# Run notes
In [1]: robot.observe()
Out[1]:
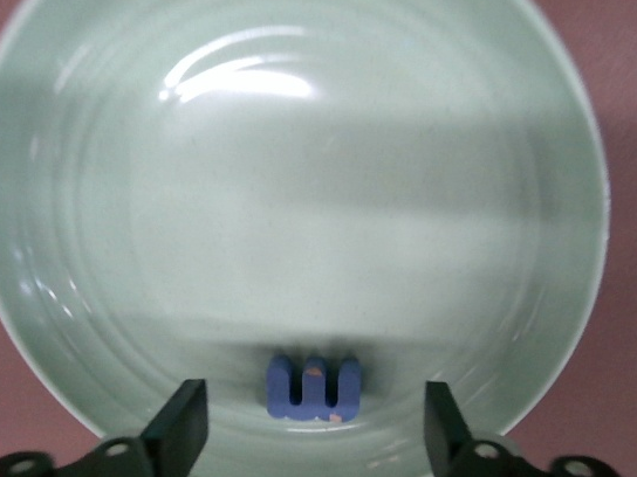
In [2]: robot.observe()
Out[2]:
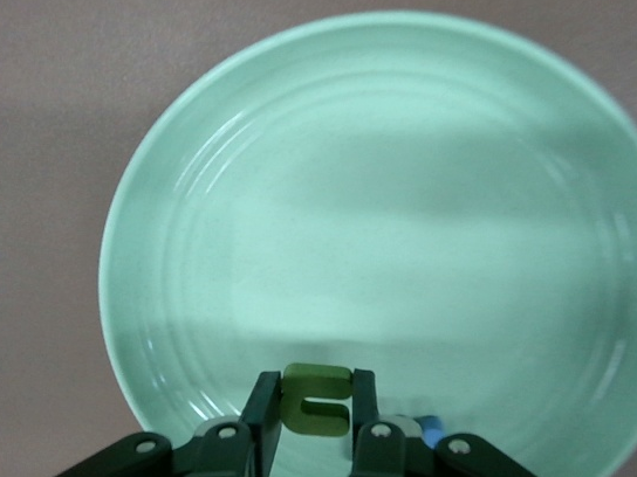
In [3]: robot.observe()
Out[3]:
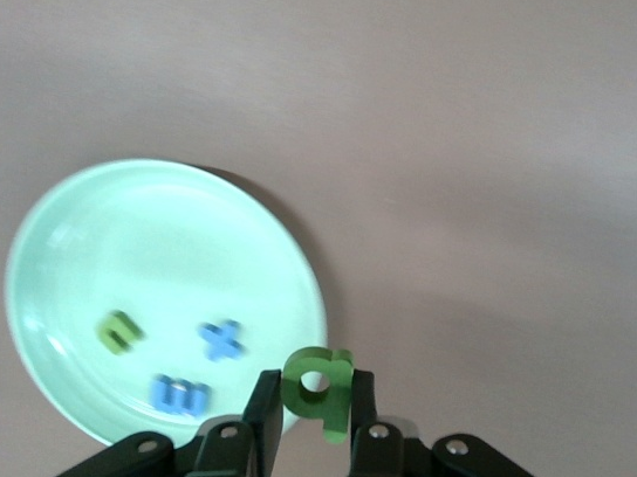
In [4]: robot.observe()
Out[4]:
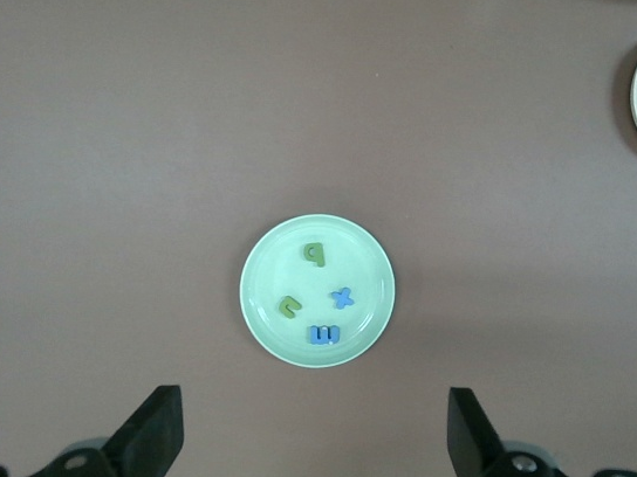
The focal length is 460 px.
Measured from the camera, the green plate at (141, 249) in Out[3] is 12 inches away.
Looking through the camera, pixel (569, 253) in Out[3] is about 10 inches away.
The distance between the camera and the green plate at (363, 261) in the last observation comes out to 24 inches.
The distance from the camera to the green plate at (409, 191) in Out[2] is 6 inches.
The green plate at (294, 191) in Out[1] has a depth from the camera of 6 inches.
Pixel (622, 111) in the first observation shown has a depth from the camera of 6 inches.
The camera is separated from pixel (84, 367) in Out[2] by 8 inches.
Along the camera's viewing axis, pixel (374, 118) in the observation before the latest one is 10 inches out.
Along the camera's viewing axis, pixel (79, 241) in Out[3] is 12 inches out.
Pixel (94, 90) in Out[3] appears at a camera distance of 11 inches.
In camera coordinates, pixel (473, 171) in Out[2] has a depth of 6 inches.
